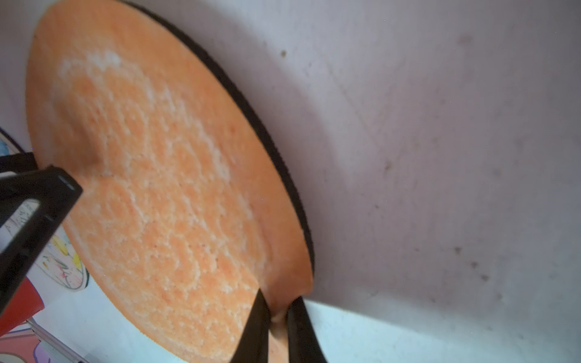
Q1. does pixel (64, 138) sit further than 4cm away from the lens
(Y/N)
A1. Y

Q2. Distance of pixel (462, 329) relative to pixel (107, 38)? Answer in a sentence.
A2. The segment joining pixel (107, 38) and pixel (462, 329) has a length of 16.0cm.

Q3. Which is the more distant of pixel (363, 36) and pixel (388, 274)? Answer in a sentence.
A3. Comparing pixel (388, 274) and pixel (363, 36), the more distant object is pixel (388, 274).

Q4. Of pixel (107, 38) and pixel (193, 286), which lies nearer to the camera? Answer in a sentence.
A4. When pixel (107, 38) and pixel (193, 286) are compared by distance to the camera, the closer is pixel (107, 38).

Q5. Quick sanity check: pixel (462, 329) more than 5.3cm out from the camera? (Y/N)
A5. Y

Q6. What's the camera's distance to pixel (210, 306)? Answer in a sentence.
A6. Pixel (210, 306) has a depth from the camera of 11.3cm.

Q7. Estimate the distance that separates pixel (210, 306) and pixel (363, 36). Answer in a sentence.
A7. The distance of pixel (210, 306) from pixel (363, 36) is about 13.2cm.

